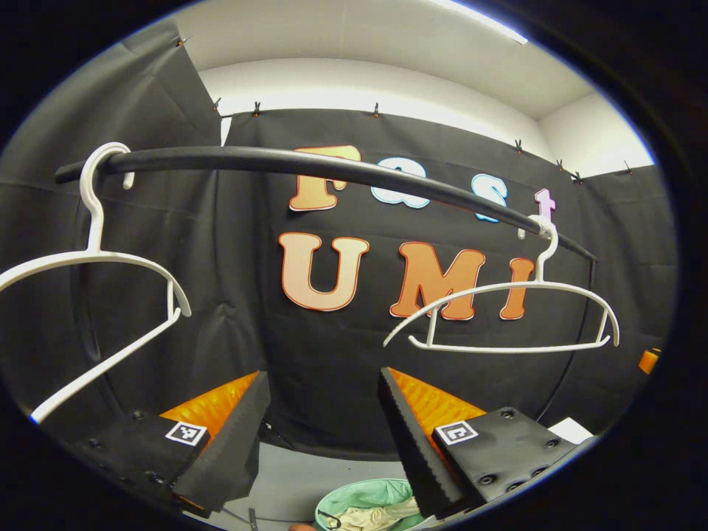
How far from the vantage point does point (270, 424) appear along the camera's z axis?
3.252ft

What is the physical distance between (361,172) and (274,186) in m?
0.905

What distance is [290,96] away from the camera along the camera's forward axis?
3.205 ft

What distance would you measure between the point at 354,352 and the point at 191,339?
0.675 meters

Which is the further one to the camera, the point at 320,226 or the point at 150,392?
the point at 320,226

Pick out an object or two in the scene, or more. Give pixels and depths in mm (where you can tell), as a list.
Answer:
- black rail [324,166]: 158 mm
- pale green hamper [361,488]

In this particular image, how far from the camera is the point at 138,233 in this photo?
1.490ft

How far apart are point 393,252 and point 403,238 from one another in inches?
3.10

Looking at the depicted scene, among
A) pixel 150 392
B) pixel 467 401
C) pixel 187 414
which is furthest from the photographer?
pixel 467 401

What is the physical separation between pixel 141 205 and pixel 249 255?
0.561 metres

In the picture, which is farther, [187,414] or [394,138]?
[394,138]

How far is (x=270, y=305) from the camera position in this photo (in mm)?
980

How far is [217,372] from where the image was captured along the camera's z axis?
0.787 metres

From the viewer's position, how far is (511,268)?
3.122ft

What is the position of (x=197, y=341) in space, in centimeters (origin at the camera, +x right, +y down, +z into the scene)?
(-60.7, 34.2, 73.2)

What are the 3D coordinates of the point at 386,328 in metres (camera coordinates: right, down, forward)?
(0.138, 0.294, 0.938)

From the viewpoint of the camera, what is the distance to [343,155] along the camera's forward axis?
38.02 inches

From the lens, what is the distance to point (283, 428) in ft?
3.239
